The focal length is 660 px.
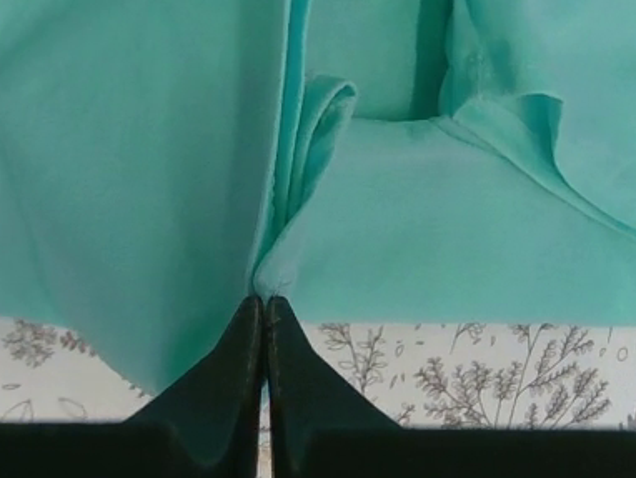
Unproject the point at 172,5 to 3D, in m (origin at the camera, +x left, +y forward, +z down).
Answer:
(0.041, 0.181, -0.066)

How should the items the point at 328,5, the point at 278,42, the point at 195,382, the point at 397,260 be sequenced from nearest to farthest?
the point at 195,382 → the point at 278,42 → the point at 328,5 → the point at 397,260

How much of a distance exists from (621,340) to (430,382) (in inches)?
3.91

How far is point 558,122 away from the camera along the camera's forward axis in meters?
0.258

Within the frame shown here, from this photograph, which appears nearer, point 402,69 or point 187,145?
point 187,145

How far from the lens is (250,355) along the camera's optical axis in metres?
0.102

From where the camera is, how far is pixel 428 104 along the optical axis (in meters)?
0.259

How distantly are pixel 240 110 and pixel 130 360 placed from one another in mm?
78

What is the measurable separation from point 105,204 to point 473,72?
14.2 centimetres

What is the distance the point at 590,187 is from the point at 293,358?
21.3 centimetres

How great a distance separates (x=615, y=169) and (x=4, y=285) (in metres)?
0.239

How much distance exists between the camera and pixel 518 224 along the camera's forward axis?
0.276 meters

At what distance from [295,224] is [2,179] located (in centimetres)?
9.6

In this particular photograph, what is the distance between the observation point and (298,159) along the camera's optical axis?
0.172 metres

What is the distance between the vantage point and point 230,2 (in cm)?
17.7

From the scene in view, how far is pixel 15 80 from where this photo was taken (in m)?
0.186

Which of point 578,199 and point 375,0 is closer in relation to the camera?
point 375,0

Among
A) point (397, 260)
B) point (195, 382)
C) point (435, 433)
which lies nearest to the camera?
point (435, 433)

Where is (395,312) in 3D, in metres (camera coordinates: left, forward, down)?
(-0.031, 0.267, 0.029)

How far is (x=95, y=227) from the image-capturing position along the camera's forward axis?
18.6cm

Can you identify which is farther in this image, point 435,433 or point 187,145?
point 187,145

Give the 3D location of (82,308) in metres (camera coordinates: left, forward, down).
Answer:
(0.071, 0.193, 0.021)

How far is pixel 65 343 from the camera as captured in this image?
0.784ft
